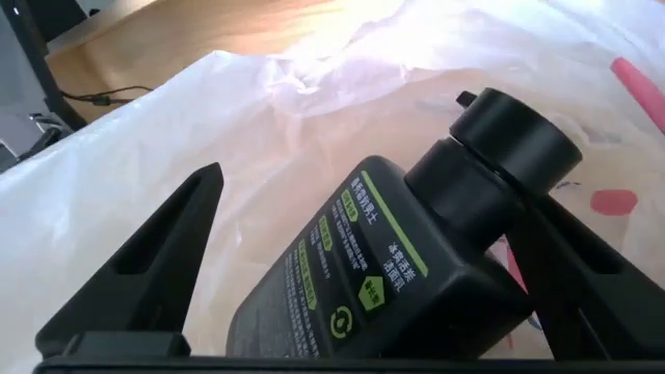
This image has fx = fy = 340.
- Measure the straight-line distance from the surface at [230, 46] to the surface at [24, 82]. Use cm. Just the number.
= 24.1
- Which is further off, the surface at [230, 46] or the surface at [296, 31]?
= surface at [230, 46]
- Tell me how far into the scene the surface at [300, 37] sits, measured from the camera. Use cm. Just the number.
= 42.2
